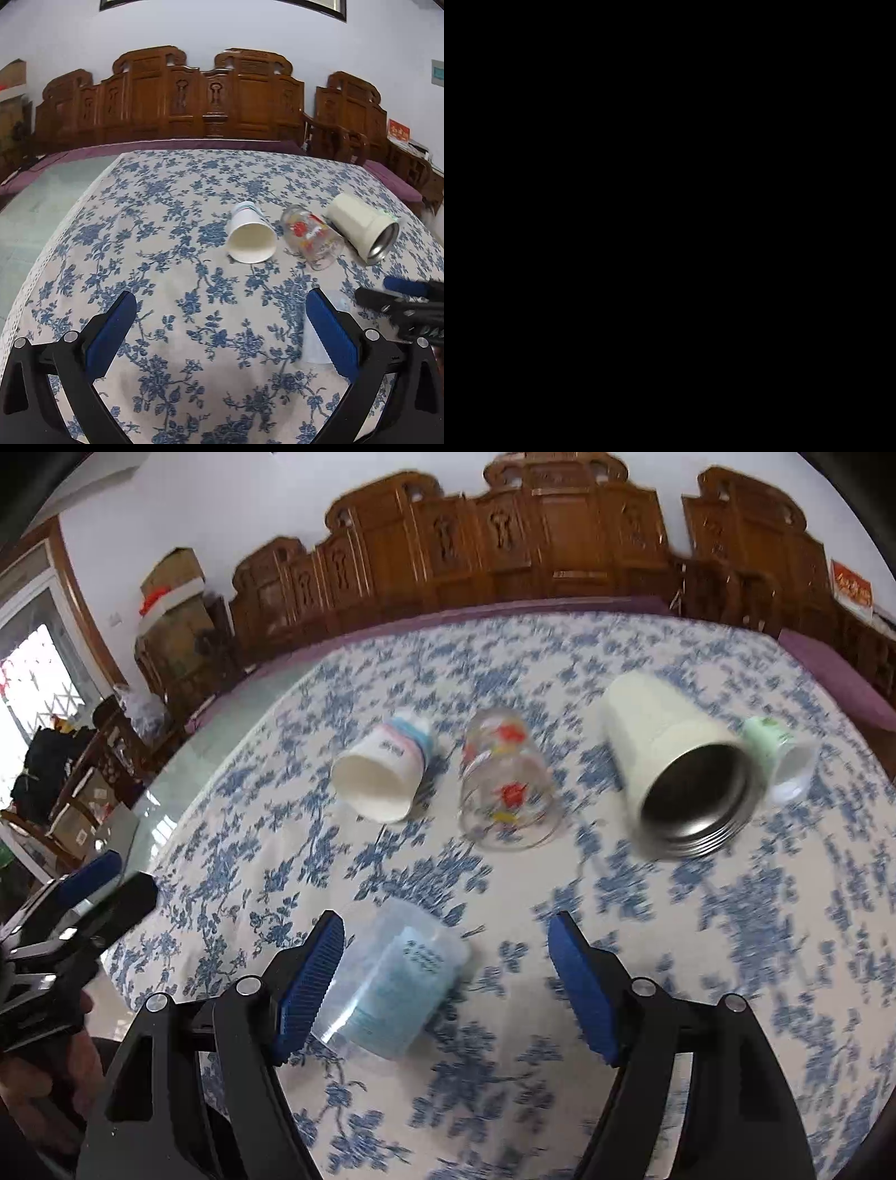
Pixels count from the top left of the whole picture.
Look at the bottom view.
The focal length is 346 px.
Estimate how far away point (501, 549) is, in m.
0.928
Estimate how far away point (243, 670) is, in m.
1.544
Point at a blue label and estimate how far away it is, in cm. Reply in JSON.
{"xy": [390, 989], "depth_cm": 14.5}
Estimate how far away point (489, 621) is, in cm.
58.1
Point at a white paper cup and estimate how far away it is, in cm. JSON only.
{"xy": [382, 777], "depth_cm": 25.7}
